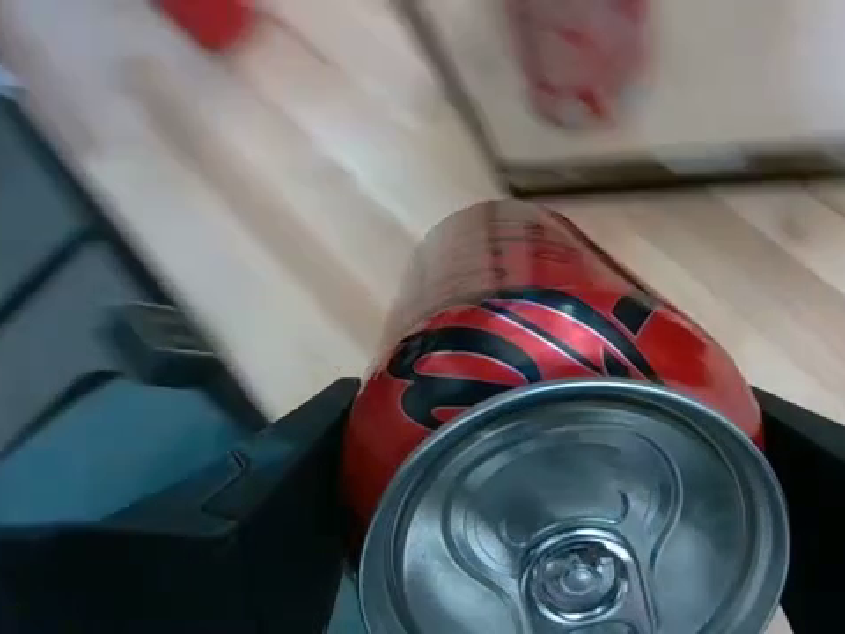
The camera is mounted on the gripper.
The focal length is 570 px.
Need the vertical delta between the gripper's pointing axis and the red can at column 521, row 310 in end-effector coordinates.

3.0 cm up.

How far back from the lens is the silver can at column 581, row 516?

7.0 cm.

